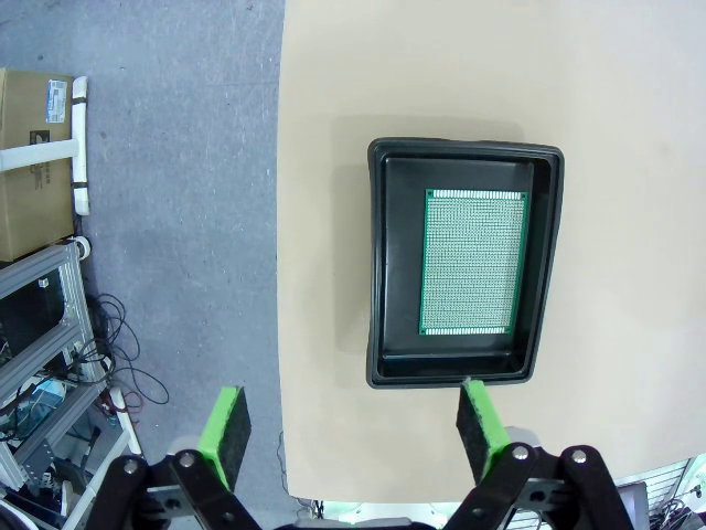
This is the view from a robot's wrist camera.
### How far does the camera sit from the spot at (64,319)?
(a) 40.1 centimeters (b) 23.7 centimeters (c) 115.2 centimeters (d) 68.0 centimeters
c

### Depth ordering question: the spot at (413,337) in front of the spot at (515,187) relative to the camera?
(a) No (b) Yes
a

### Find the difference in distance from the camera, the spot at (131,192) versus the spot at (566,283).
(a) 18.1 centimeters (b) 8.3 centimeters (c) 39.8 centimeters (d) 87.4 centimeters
d

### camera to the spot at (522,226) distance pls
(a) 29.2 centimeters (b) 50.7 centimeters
a

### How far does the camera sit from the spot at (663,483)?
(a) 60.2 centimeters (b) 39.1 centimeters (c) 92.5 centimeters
a

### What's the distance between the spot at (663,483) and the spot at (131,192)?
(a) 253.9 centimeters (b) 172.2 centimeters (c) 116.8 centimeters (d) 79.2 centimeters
b

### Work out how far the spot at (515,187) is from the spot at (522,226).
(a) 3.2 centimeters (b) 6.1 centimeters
a

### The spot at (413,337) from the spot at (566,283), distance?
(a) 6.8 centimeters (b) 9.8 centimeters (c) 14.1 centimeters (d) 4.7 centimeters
c

